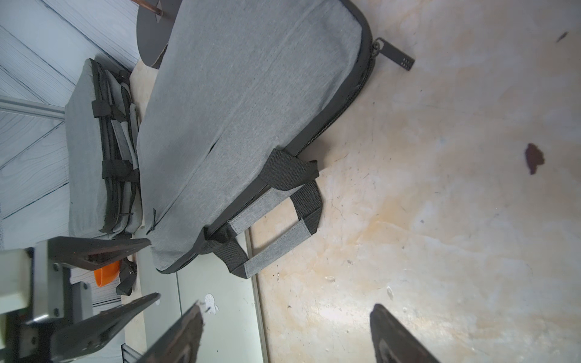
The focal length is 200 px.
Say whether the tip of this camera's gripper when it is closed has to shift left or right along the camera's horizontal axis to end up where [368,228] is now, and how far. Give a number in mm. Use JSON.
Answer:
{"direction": "right", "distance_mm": 72}

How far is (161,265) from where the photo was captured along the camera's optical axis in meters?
0.332

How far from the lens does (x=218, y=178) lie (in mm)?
237

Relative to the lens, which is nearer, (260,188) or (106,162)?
(260,188)

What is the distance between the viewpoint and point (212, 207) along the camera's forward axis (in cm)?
24.7

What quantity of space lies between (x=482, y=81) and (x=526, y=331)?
5.89 inches

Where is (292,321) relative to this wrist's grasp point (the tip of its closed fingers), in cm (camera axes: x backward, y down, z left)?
(-14.3, 9.3, -0.5)

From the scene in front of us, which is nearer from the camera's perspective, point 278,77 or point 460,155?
point 460,155

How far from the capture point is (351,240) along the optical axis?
0.192 metres

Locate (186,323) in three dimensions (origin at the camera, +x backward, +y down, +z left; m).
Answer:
(-0.079, 0.049, 0.039)

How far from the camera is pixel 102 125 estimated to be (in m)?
0.453

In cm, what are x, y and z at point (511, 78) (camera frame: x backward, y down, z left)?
(-12.7, -6.5, -14.0)

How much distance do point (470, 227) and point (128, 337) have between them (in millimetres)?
859

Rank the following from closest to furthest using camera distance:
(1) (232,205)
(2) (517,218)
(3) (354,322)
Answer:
(2) (517,218) < (3) (354,322) < (1) (232,205)

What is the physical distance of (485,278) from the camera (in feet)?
0.446

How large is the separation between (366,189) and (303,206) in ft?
0.217

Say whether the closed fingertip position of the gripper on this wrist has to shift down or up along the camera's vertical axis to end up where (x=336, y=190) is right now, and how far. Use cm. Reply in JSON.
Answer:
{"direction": "up", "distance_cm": 5.0}

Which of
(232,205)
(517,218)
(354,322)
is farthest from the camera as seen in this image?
(232,205)

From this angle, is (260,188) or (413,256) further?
(260,188)

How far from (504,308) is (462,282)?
0.023 metres

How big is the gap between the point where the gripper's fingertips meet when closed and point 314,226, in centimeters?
12.0

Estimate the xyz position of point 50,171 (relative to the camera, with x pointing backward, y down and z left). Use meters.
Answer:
(-0.584, -0.048, 0.680)

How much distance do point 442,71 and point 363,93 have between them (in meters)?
0.056

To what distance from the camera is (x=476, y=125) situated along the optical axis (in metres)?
0.137

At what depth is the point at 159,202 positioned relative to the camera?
1.128 feet

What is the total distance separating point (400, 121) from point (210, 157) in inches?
7.86

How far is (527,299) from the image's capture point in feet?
0.408
